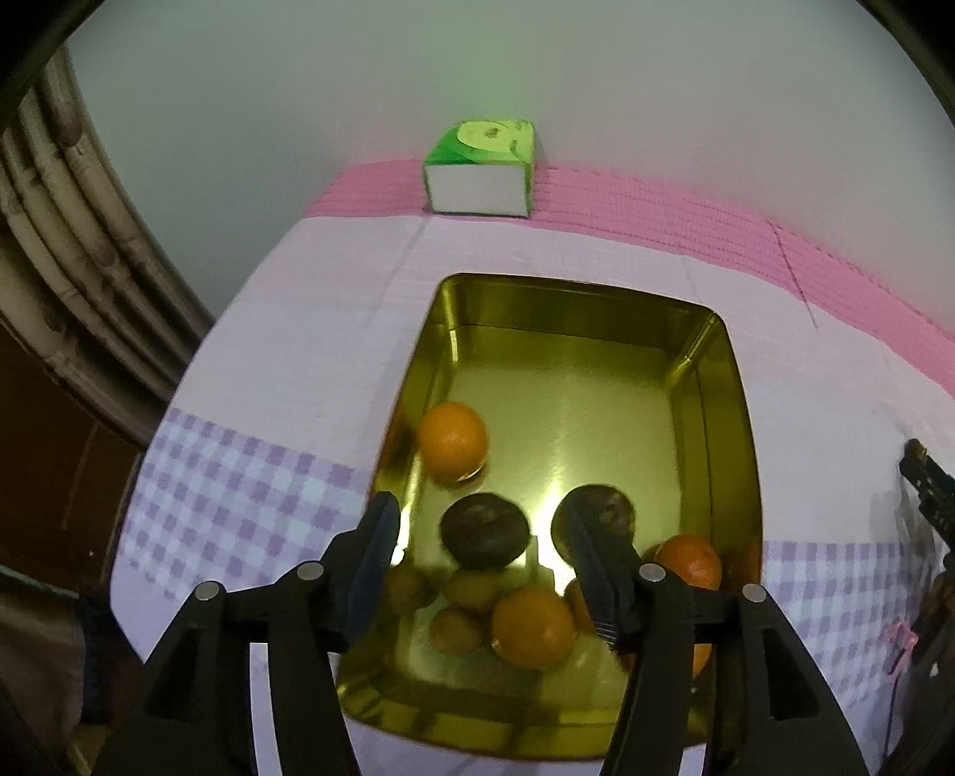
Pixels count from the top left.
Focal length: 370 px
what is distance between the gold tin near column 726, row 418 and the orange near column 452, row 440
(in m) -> about 0.150m
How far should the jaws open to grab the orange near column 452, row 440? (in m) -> about 0.035m
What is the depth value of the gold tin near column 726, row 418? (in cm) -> about 17.1cm
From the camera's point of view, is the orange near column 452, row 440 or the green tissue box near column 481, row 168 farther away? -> the green tissue box
